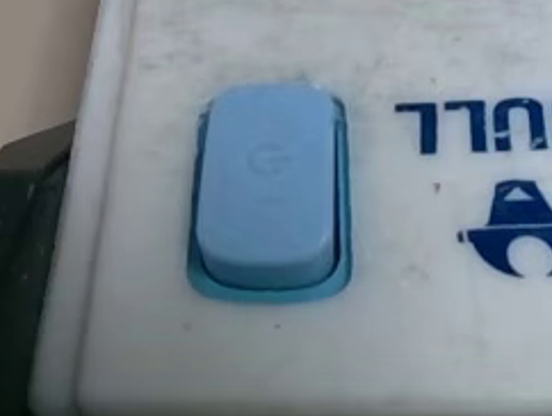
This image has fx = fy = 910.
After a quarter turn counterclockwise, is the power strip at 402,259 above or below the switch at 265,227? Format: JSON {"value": "above"}
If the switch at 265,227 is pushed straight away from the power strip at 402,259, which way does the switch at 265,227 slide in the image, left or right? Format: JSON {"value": "left"}
